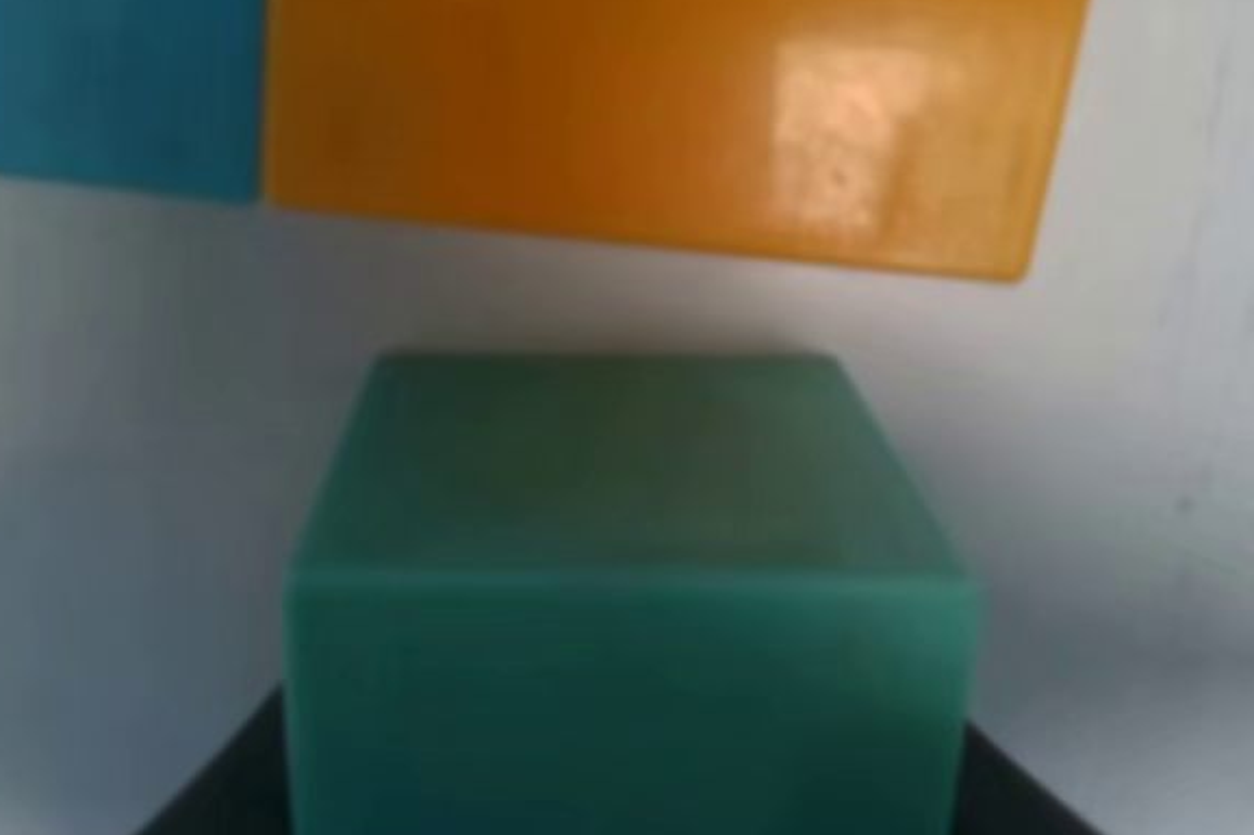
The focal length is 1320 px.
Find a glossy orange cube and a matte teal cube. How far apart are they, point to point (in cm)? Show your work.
Glossy orange cube: at (669, 42), depth ≈ 7.0 cm
Matte teal cube: at (625, 606), depth ≈ 7.6 cm
Difference in the image plane ≈ 3.1 cm
Depth difference = 7.6 - 7.0 = 0.6 cm
Straight-line distance = √(difference in the image plane² + depth difference²) = √(3.1² + 0.6²) = 3.2 cm
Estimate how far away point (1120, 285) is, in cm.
10.6
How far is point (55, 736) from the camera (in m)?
0.121
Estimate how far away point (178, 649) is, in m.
0.118
